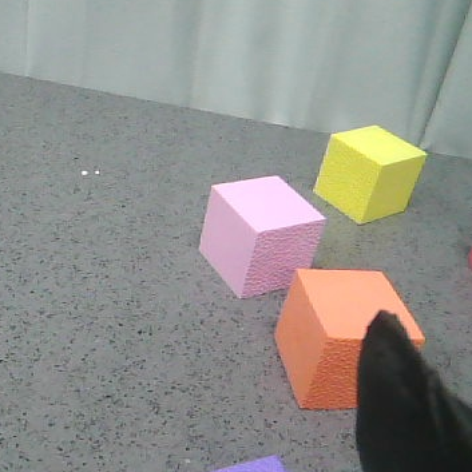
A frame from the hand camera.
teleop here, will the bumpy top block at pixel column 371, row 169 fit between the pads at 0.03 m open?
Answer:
no
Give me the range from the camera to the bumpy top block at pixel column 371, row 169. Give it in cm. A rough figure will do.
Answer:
around 55 cm
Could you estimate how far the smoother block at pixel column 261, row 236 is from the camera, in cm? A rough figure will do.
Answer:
around 43 cm
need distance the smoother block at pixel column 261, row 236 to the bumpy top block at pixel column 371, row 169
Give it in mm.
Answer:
around 164 mm
